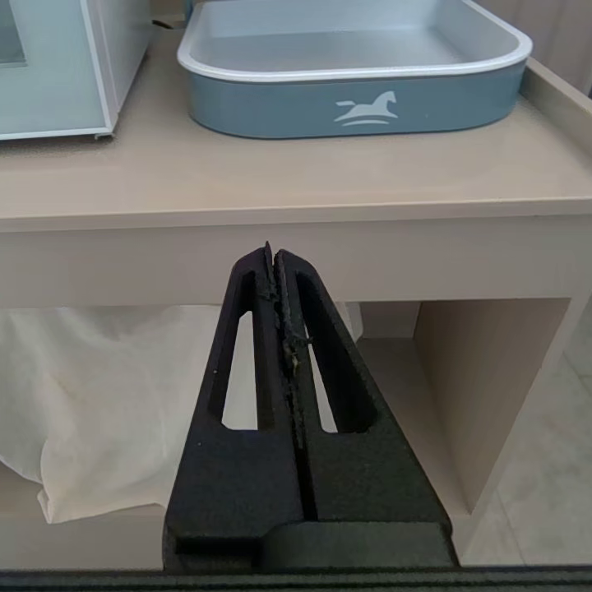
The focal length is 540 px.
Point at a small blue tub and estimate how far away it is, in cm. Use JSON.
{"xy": [377, 54], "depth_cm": 65.6}
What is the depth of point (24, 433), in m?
0.744
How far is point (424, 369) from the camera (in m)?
0.897
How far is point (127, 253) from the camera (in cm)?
44.4
